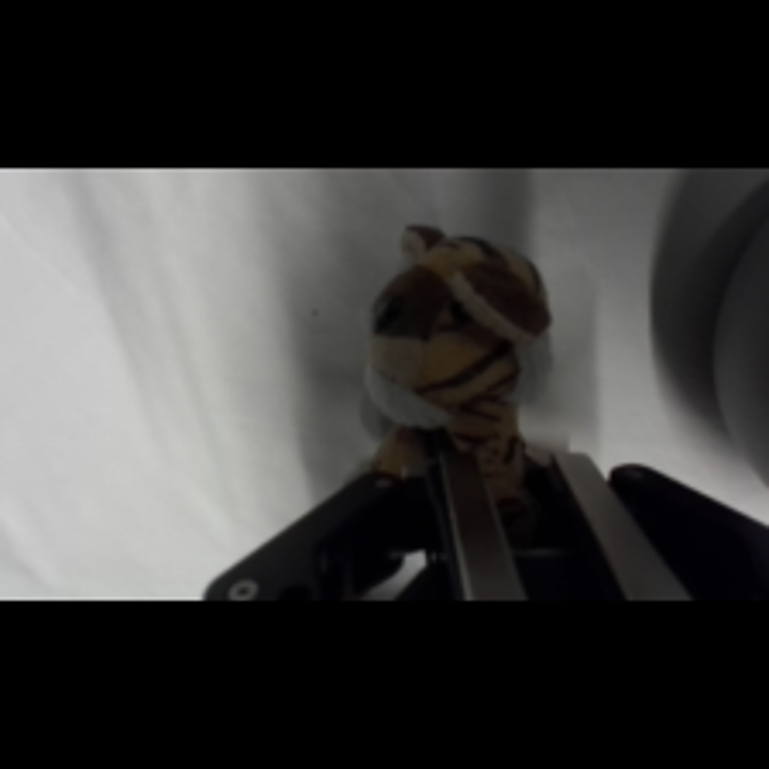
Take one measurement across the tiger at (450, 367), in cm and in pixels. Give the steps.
Actual span ≈ 4.1 cm
Edges: (374, 356), (516, 378)
Apparent span = √((516 - 374)² + (378 - 356)²) = 144 px
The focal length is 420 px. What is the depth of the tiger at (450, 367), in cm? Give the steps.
Depth = focal length · actual span / apparent span = 420 · 4.1 / 144 = 12.0 cm
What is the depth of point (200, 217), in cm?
16.7
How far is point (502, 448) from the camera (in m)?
0.12
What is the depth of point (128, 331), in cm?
17.9
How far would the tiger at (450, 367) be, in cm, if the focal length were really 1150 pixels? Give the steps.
Depth = focal length · actual span / apparent span = 1150 · 4.1 / 144 = 32.7 cm
